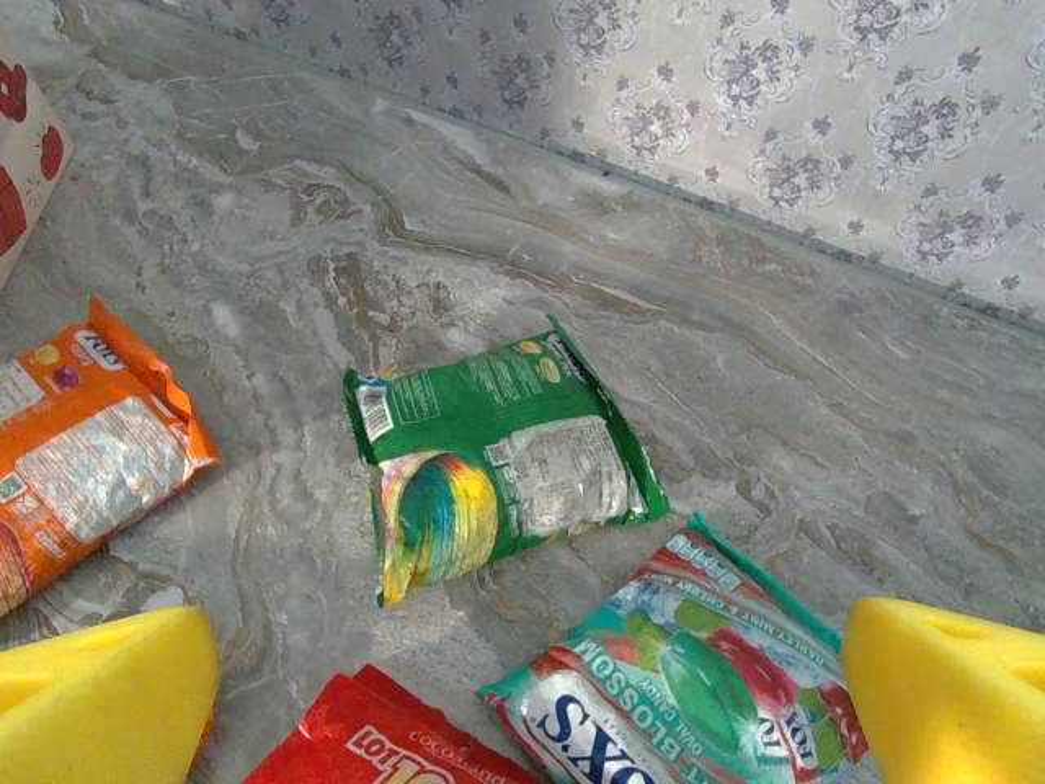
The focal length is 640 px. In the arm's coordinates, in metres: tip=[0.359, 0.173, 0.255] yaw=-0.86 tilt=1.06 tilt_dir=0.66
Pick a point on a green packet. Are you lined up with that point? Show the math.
Green packet: at (498, 466)
Spot straight below the gripper: (490, 766)
Offset right in the image ≈ 0.000 m
Offset up in the image ≈ 0.129 m
Image right, in the arm's axes = (cos(yaw), sin(yaw)) = (cos(-0.86), sin(-0.86)) = (0.652, -0.758)
Image up, in the arm's axes = (-sin(yaw), cos(yaw)) = (0.758, 0.652)
Move = offset right × image right + offset up × image up = 0.000 × (0.652, -0.758) + 0.129 × (0.758, 0.652) = (0.098, 0.084) m
Goal = tip + move = (0.359, 0.173) + (0.098, 0.084) = (0.457, 0.257) m
Length of the move = √(0.098² + 0.084²) = 0.129 m
Lined up (within 0.02 m)? 0.129 ≥ 0.02, so no
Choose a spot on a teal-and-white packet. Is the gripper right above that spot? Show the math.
Teal-and-white packet: at (686, 686)
Spot straight below the gripper: (490, 766)
Offset right in the image ≈ 0.084 m
Offset up in the image ≈ 0.029 m
Image right, in the arm's axes = (cos(yaw), sin(yaw)) = (cos(-0.86), sin(-0.86)) = (0.652, -0.758)
Image up, in the arm's axes = (-sin(yaw), cos(yaw)) = (0.758, 0.652)
Move = offset right × image right + offset up × image up = 0.084 × (0.652, -0.758) + 0.029 × (0.758, 0.652) = (0.077, -0.045) m
Goal = tip + move = (0.359, 0.173) + (0.077, -0.045) = (0.436, 0.128) m
Length of the move = √(0.077² + (-0.045)²) = 0.089 m
Lined up (within 0.02 m)? 0.089 ≥ 0.02, so no
